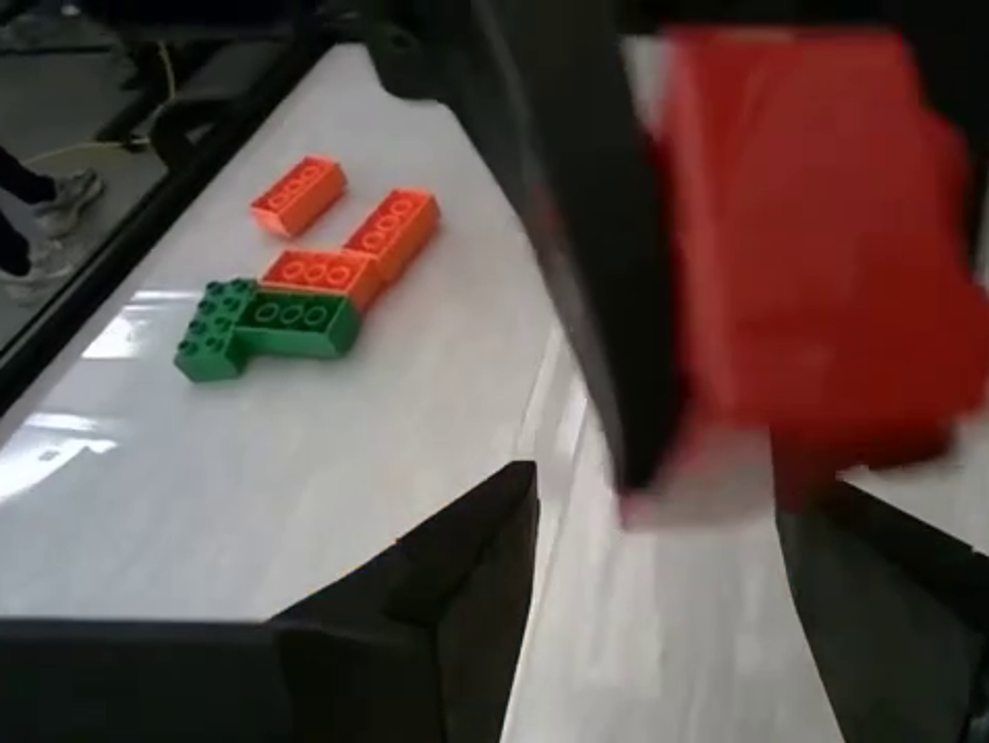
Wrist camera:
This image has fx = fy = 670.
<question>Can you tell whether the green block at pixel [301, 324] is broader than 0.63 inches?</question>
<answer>yes</answer>
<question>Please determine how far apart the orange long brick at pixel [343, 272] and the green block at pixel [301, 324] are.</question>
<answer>1.6 inches</answer>
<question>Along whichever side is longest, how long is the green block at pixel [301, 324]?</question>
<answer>2.8 inches</answer>
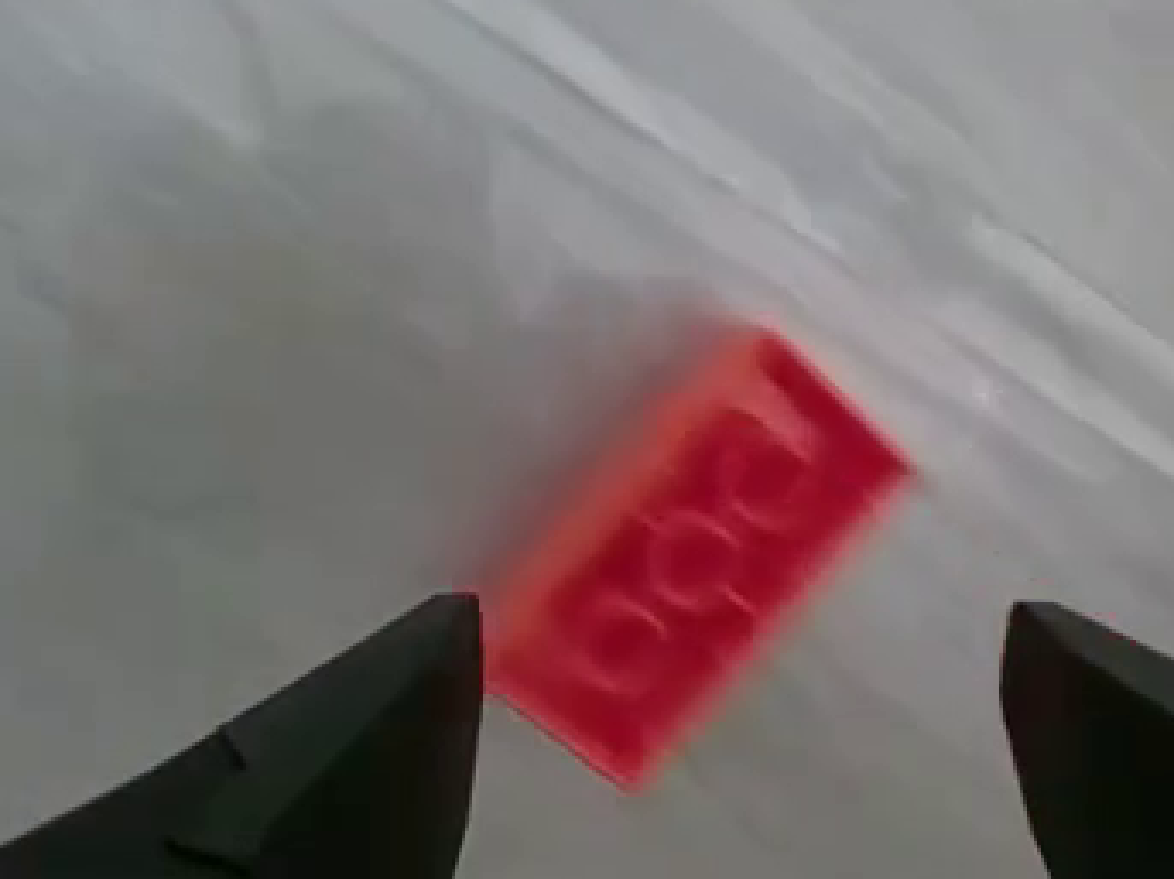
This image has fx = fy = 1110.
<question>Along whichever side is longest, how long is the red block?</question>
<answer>2.5 inches</answer>
